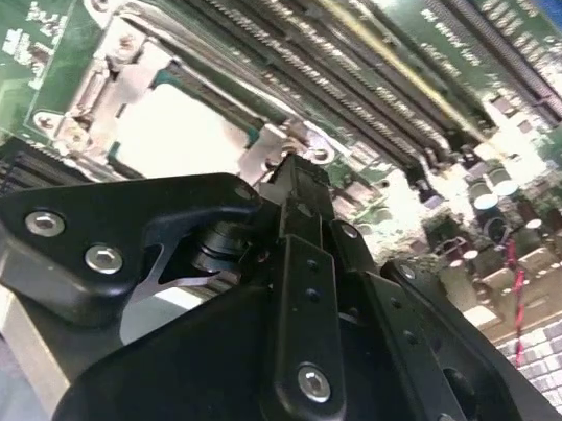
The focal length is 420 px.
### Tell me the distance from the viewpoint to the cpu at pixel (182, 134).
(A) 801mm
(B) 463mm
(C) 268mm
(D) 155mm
D

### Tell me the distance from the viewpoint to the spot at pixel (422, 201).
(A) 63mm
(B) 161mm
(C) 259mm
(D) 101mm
B

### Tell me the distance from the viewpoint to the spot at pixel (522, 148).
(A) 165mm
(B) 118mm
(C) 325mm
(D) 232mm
A

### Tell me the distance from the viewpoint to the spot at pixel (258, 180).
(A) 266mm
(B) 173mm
B

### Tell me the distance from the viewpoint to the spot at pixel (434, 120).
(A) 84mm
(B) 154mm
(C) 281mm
B

